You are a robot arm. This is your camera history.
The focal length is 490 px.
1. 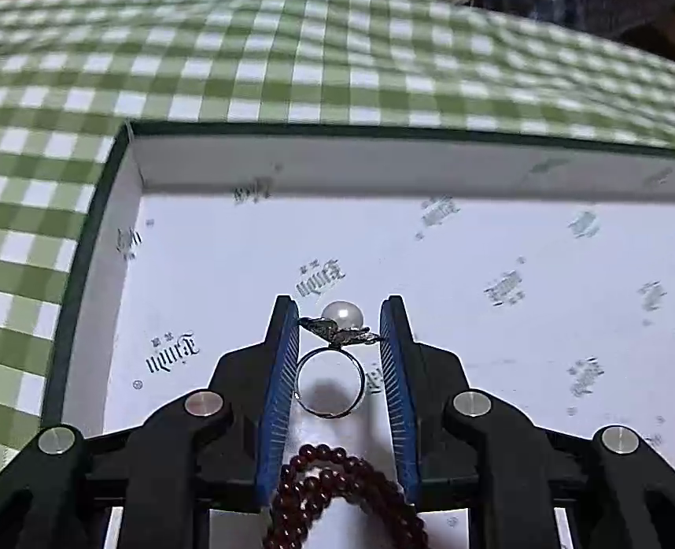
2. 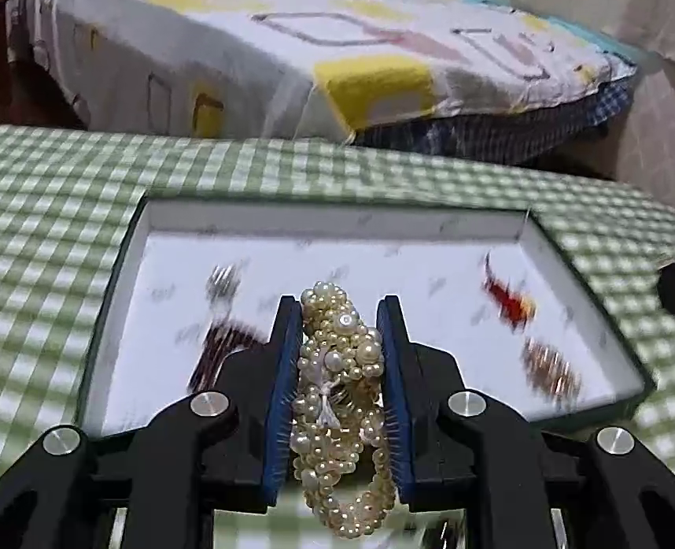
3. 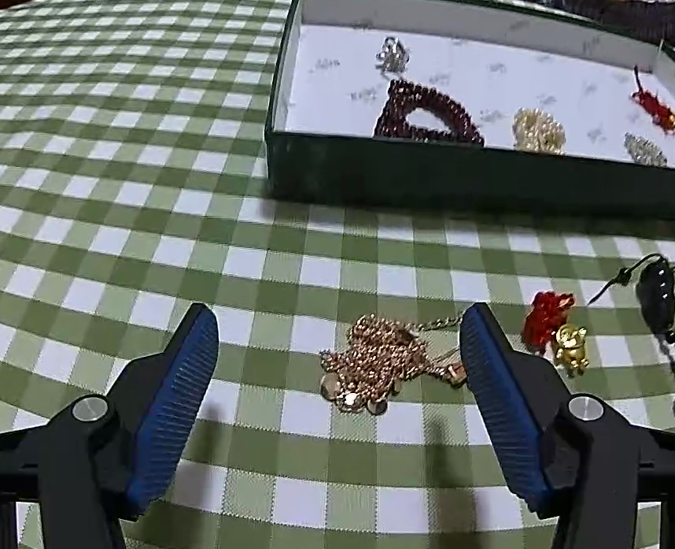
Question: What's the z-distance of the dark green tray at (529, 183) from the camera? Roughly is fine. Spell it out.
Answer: twenty centimetres

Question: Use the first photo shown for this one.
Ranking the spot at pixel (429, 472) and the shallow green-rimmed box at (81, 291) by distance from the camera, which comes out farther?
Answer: the shallow green-rimmed box at (81, 291)

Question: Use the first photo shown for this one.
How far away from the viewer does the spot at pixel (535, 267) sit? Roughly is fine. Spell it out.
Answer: nineteen centimetres

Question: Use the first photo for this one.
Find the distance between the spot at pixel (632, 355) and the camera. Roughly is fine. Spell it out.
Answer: seventeen centimetres

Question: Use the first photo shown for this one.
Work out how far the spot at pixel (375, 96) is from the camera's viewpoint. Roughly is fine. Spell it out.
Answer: twenty-two centimetres

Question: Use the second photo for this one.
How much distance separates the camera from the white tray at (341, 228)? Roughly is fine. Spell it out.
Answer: thirty-nine centimetres

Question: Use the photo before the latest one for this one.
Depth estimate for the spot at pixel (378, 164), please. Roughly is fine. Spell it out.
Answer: fifty-five centimetres

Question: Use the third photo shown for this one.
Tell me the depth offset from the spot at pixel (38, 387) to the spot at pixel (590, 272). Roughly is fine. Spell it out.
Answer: five centimetres

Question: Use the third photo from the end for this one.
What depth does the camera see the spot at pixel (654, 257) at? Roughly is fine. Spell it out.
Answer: twenty centimetres

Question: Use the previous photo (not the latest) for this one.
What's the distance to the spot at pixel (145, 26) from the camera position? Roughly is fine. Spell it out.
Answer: eighty centimetres

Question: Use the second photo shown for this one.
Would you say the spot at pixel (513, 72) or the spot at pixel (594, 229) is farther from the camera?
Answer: the spot at pixel (513, 72)

